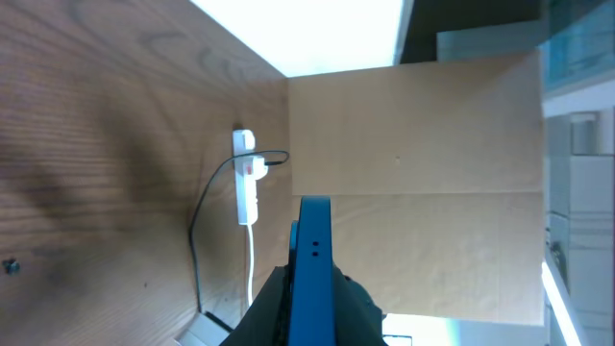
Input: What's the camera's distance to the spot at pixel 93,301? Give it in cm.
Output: Roughly 33.1 cm from the viewpoint.
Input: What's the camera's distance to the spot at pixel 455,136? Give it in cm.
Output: Roughly 94.2 cm from the viewpoint.
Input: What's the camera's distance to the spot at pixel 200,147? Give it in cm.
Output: Roughly 54.4 cm from the viewpoint.
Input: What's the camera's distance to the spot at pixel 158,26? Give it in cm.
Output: Roughly 44.4 cm from the viewpoint.
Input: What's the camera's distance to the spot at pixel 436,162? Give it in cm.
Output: Roughly 96.2 cm from the viewpoint.
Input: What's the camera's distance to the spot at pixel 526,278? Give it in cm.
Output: Roughly 93.4 cm from the viewpoint.
